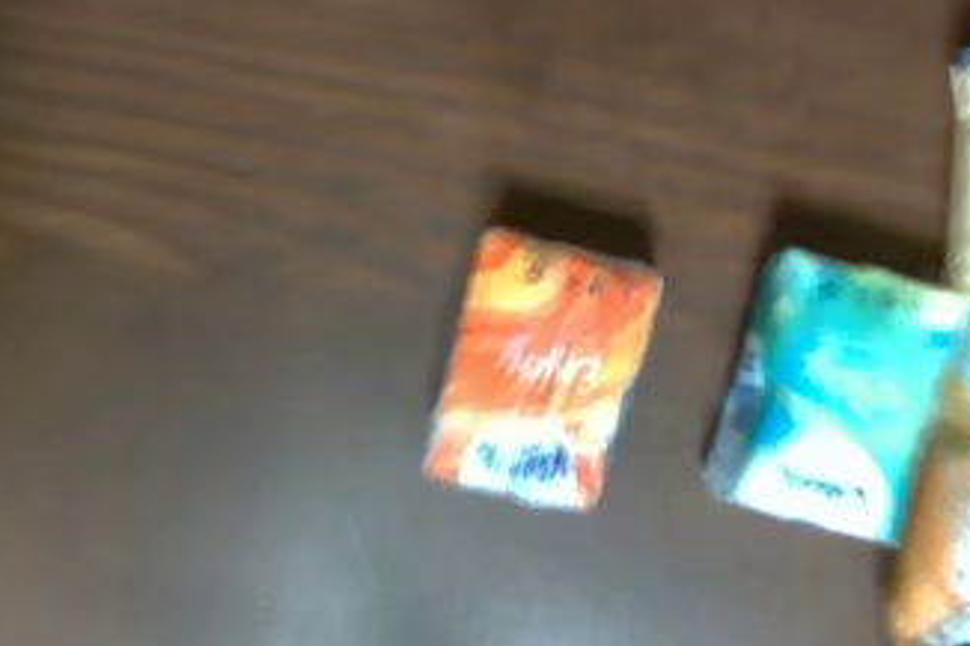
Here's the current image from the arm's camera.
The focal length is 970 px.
Q: Measured side to side, is the green packet at (855,331) larger than 2 centimetres? Reply YES or NO.
A: YES
Q: Camera distance of the green packet at (855,331)? Round it. Use a full sentence.
A: The depth of the green packet at (855,331) is 26 centimetres.
